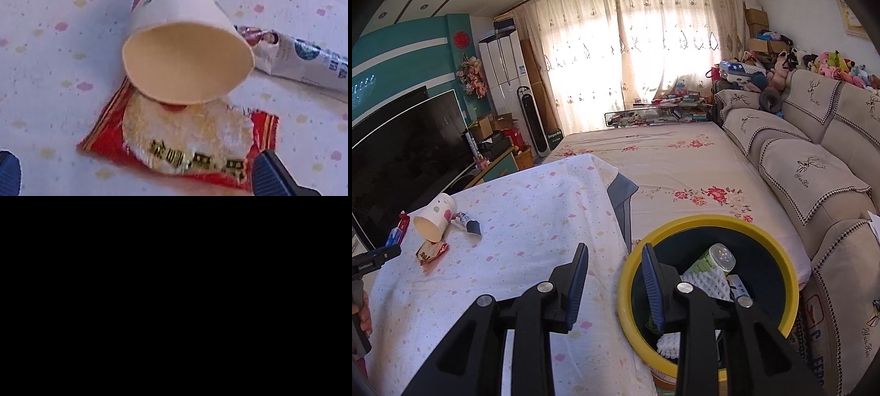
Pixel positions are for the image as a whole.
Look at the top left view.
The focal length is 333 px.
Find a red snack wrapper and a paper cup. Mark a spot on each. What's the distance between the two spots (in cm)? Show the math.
Red snack wrapper: pixel (181, 141), depth ≈ 19.0 cm
Paper cup: pixel (183, 43), depth ≈ 18.5 cm
Offset across the image ≈ 5.7 cm
Depth offset = 19.0 - 18.5 = 0.5 cm
Straight-line distance = √(offset across the image² + depth offset²) = √(5.7² + 0.5²) = 5.7 cm
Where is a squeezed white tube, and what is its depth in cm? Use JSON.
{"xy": [307, 63], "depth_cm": 21.2}
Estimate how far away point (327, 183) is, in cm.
17.2
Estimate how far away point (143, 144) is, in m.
0.182
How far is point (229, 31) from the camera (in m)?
0.173
